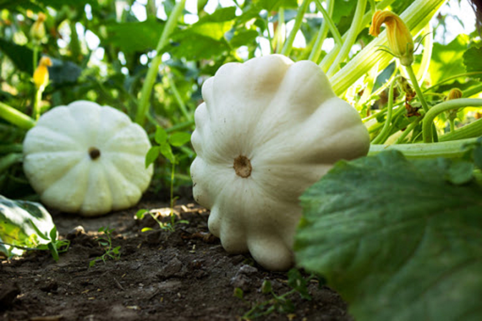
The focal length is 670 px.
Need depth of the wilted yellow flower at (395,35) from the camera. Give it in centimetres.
66.5 centimetres
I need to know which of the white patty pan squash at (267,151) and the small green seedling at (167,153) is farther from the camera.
the small green seedling
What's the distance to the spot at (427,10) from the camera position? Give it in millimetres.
736 millimetres
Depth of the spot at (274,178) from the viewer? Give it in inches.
25.4 inches
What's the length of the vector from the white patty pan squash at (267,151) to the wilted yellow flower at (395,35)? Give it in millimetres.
172 millimetres
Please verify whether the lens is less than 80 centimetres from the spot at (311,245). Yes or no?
yes
